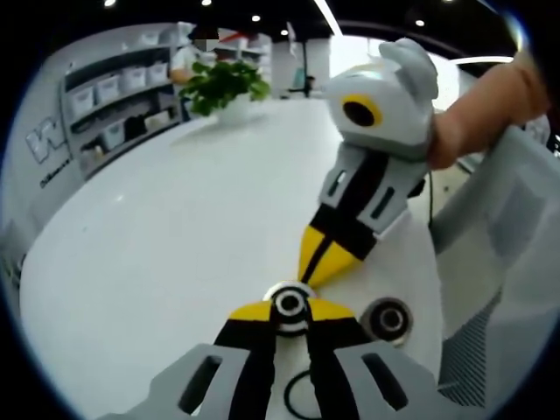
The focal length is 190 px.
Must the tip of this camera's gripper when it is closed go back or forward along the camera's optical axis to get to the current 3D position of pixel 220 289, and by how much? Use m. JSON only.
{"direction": "forward", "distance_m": 0.038}

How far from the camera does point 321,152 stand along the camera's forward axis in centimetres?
37.6

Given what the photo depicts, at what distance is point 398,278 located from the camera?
0.147 metres

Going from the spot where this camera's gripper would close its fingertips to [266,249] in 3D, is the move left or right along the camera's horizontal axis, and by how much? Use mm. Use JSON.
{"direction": "left", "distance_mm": 24}

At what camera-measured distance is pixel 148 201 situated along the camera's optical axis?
0.280m

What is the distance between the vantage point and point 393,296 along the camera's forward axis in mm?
135

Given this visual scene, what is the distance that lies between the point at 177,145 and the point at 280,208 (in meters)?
0.556

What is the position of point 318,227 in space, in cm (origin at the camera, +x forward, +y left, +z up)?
(14.7, -2.5, -1.0)

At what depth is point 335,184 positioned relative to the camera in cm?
15.2

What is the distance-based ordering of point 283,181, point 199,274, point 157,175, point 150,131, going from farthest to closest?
point 150,131, point 157,175, point 283,181, point 199,274

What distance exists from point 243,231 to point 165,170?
0.332m

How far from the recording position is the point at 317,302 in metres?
0.101

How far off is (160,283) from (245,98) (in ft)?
2.275

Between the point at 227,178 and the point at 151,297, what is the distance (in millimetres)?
232

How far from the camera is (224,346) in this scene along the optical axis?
0.063 m

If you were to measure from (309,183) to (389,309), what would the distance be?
21.1 centimetres

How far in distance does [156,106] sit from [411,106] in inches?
114.17

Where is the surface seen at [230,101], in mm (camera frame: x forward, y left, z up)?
(579, 207, 425)

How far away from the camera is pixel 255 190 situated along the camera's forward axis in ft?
0.897

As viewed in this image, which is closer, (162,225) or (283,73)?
(162,225)

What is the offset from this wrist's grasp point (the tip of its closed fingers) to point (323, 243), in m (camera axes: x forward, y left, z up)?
(0.025, -0.025, 0.037)

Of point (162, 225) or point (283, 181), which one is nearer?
point (162, 225)

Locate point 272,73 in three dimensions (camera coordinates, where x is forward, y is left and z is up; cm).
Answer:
(356.3, 33.4, 348.1)

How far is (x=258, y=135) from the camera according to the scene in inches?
20.06

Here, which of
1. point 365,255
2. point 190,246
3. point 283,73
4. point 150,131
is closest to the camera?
point 365,255

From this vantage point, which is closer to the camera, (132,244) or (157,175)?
(132,244)

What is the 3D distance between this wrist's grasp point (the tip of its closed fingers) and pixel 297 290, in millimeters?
13
